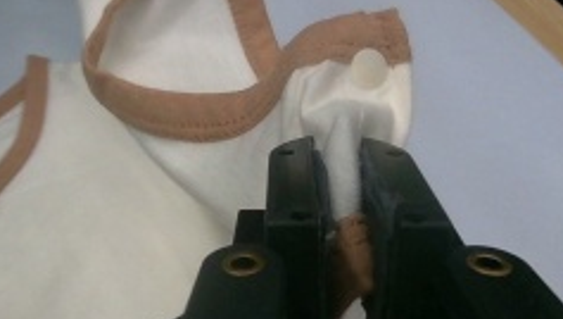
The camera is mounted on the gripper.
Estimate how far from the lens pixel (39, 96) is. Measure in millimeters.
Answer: 295 mm
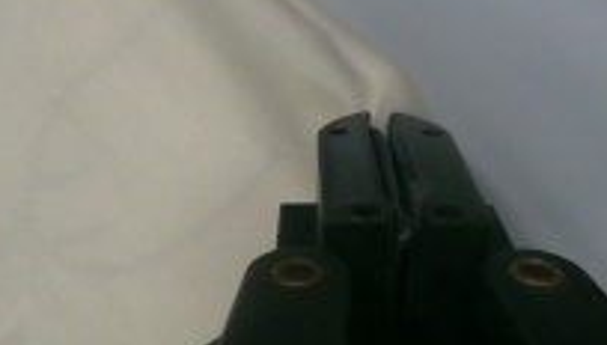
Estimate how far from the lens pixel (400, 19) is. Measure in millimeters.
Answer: 166 mm
